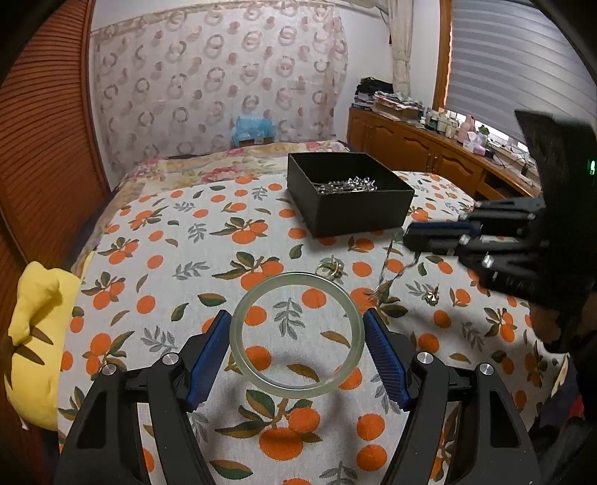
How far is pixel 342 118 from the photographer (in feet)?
6.696

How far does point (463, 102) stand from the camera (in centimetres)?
120.7

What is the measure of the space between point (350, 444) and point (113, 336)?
21.1cm

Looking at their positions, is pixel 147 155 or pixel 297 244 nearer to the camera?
pixel 297 244

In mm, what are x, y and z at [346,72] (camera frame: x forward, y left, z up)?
(1695, -474, 1777)

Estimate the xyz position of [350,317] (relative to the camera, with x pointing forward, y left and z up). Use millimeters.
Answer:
(120, -29, -35)

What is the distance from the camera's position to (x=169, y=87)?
4.304ft

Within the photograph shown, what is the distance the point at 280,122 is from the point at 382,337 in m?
2.208

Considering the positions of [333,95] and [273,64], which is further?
[333,95]

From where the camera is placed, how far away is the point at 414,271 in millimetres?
227

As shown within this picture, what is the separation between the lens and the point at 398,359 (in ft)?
0.247

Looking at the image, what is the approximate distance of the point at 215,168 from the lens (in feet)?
3.698

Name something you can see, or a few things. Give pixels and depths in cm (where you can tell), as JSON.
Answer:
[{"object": "wooden dresser", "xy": [429, 149], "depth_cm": 128.9}, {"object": "yellow cushion", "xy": [33, 335]}, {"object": "blue packet", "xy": [253, 128], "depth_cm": 180.0}, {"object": "black box", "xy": [373, 214], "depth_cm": 25.3}, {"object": "pale green jade bangle", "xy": [238, 346]}]

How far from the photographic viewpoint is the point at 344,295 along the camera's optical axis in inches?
4.91

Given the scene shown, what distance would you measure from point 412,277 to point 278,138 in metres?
2.111

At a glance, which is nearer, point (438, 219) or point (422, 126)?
point (438, 219)

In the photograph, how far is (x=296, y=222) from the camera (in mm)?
277

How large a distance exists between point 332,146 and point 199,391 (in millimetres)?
1576
